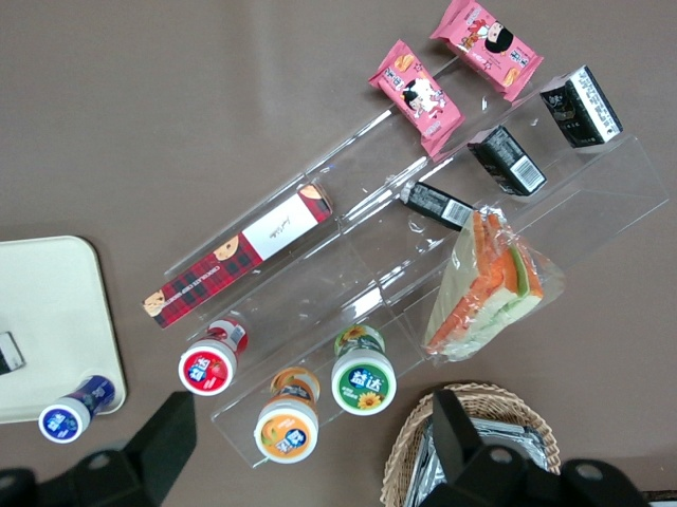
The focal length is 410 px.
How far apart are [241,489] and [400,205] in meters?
0.497

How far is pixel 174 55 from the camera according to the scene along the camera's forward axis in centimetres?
51.0

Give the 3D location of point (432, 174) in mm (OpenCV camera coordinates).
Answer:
(117, -105, 536)

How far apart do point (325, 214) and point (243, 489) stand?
0.469 meters

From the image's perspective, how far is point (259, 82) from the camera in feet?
1.693

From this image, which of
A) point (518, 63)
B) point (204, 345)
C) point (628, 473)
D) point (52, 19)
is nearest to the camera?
point (204, 345)

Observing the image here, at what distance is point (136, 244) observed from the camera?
555 millimetres

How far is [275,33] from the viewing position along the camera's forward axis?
0.505 m

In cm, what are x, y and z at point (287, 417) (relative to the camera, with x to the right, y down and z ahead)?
(-4.8, 14.1, 35.0)

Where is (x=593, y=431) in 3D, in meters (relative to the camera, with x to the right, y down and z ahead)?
(0.377, 0.267, 0.606)

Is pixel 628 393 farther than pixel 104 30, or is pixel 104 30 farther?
pixel 628 393

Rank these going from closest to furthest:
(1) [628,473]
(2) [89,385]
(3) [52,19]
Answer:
(3) [52,19], (2) [89,385], (1) [628,473]

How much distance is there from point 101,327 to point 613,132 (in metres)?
0.670

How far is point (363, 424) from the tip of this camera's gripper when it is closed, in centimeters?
49.5

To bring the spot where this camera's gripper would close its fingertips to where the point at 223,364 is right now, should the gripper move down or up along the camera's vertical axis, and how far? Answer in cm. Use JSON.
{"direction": "down", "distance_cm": 5.8}

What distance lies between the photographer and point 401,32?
1.655 feet

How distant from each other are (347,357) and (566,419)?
0.444 meters

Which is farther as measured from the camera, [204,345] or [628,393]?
[628,393]

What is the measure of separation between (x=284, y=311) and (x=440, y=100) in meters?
0.338

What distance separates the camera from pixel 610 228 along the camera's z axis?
54.8 cm

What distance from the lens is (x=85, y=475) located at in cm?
9.2

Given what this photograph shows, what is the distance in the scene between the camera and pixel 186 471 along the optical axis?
622 mm

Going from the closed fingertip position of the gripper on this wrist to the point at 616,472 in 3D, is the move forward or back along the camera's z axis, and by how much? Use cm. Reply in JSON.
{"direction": "back", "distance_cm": 6.6}

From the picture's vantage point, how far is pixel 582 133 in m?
0.406

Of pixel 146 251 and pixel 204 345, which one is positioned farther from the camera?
pixel 146 251

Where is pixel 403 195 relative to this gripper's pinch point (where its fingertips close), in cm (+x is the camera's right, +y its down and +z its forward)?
(7.2, -11.3, 26.3)

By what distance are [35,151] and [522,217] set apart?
652 millimetres
